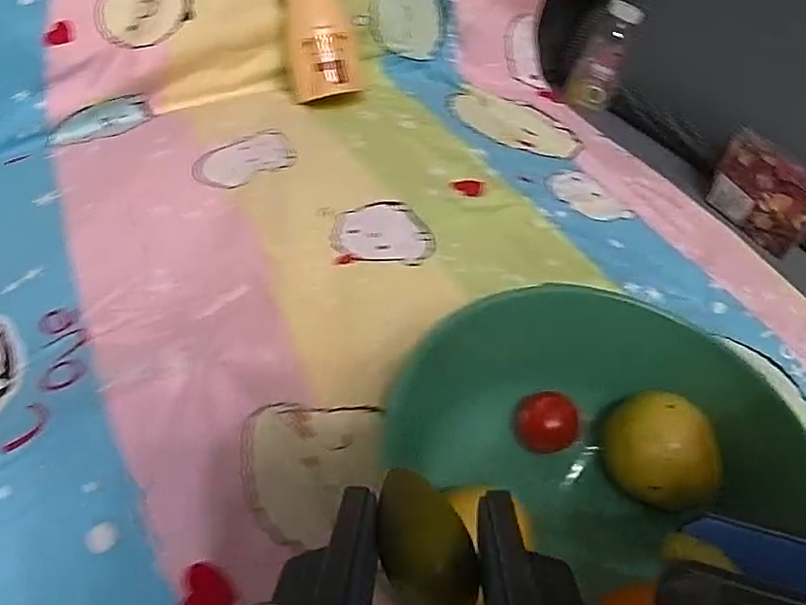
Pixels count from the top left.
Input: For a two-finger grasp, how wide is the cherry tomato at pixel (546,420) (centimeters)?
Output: roughly 3.5cm
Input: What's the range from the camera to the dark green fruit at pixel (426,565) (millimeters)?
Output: Approximately 108mm.
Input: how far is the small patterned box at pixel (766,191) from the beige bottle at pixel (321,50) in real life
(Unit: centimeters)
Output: My estimate is 48.2cm.
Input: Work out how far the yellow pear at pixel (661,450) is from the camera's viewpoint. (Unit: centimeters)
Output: Maybe 26.7cm.
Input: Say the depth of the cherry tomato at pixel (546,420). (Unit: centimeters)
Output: I'd estimate 29.5cm.
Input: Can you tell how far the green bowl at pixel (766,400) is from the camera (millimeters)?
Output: Somewhere near 264mm.
